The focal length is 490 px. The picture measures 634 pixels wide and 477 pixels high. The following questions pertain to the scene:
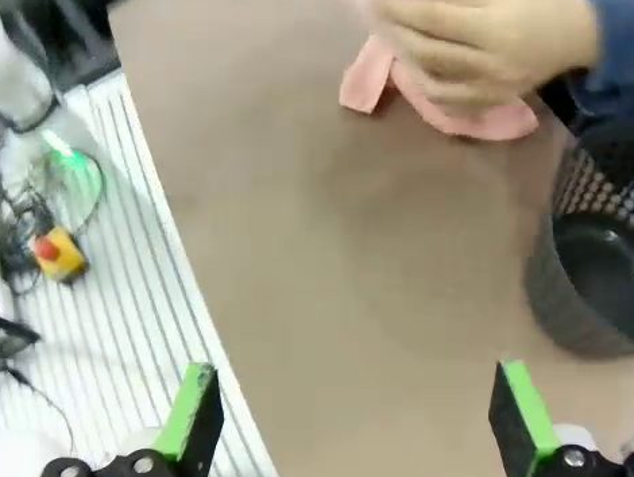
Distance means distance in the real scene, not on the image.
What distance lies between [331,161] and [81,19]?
1.715 meters

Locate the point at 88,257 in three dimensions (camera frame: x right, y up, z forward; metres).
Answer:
(-0.444, -0.035, 0.877)

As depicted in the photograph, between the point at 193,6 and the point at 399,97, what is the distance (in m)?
0.492

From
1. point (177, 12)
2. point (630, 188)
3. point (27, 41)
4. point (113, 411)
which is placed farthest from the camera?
point (27, 41)

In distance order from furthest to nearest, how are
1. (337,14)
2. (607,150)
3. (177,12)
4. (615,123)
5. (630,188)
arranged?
(177,12) → (337,14) → (630,188) → (607,150) → (615,123)

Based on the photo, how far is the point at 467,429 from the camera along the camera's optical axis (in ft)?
1.795

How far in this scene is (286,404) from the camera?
587mm

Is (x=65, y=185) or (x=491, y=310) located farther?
(x=65, y=185)

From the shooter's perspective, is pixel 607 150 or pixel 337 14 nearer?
pixel 607 150

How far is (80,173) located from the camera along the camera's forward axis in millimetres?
954

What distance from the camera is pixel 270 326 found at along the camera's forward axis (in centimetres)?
62.9

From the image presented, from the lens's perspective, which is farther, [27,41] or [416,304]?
[27,41]

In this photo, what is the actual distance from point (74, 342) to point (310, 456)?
511mm

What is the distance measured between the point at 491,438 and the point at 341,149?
0.454 metres

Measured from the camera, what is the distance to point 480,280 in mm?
615

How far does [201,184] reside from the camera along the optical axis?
728mm

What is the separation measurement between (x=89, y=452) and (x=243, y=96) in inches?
26.03

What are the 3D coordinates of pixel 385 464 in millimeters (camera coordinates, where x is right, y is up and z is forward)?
(81, -273, 545)

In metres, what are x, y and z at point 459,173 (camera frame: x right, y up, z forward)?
(0.204, 0.093, 0.676)

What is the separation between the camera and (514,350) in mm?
574

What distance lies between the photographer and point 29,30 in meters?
1.914

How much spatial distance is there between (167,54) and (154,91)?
3.57 inches

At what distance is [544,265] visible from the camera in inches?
18.64
